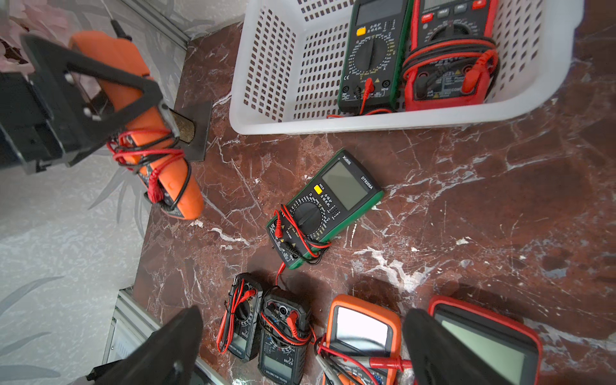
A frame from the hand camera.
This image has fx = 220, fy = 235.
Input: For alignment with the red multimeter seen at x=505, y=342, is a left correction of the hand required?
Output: no
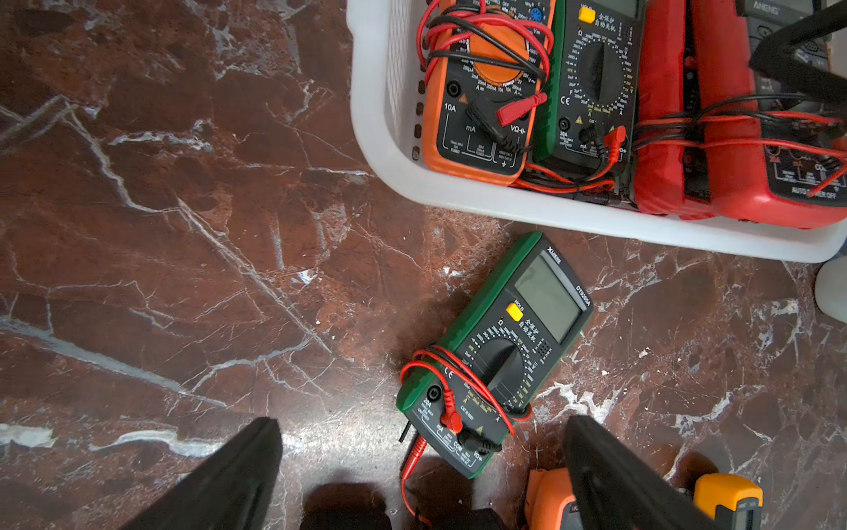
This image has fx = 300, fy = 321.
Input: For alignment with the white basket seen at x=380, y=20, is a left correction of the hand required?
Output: yes
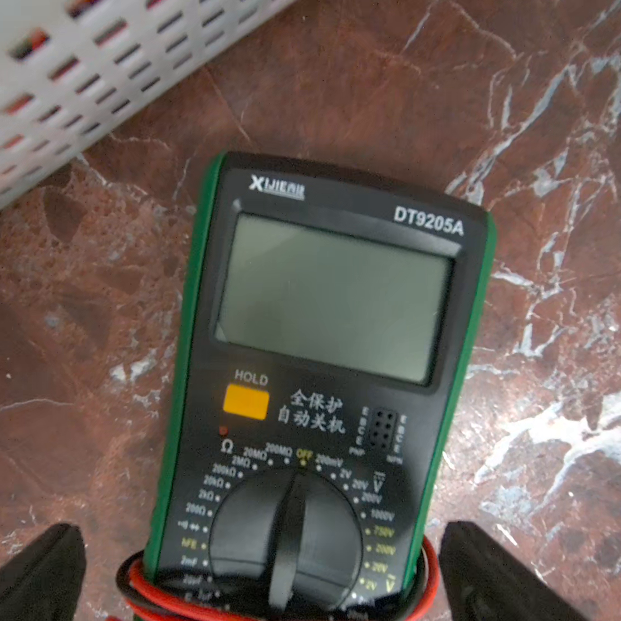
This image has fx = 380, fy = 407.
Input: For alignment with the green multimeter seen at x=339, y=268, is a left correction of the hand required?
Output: no
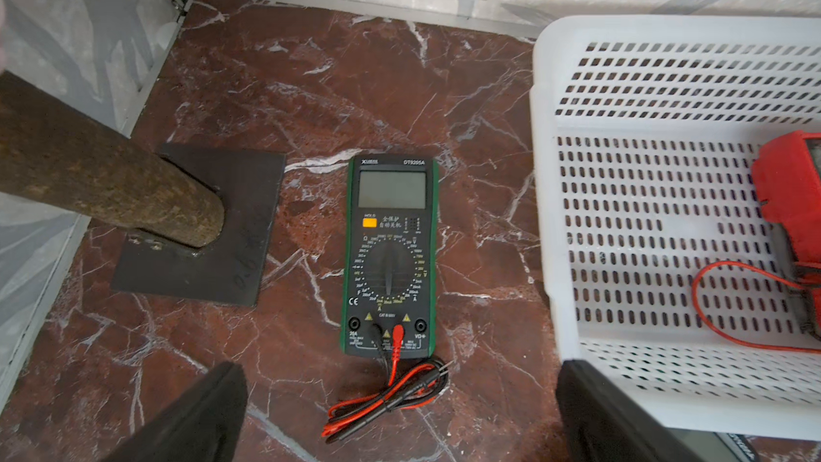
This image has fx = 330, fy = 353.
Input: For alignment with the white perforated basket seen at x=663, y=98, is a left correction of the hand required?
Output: no
